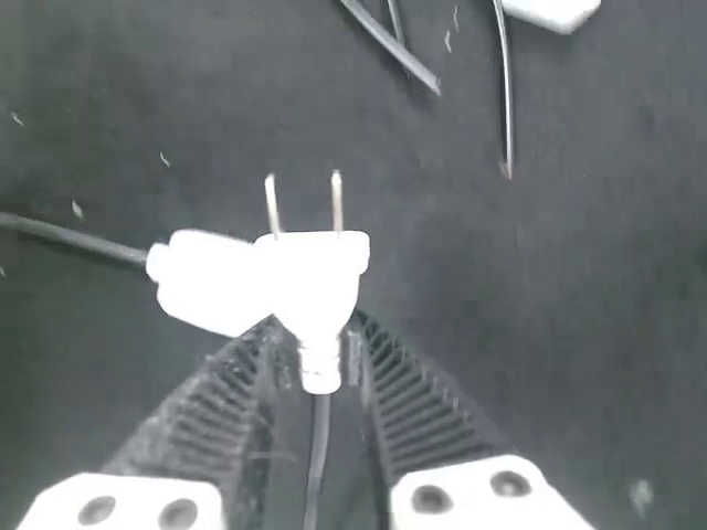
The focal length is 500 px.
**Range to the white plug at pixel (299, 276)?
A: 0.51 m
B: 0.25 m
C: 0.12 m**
C: 0.12 m

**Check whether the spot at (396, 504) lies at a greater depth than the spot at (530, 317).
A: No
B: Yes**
A: No

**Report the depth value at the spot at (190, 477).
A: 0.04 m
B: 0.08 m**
B: 0.08 m

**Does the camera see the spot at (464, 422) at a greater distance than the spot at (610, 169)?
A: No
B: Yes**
A: No

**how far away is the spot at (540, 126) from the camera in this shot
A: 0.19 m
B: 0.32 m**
A: 0.19 m

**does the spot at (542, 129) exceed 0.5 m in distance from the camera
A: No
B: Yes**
A: No

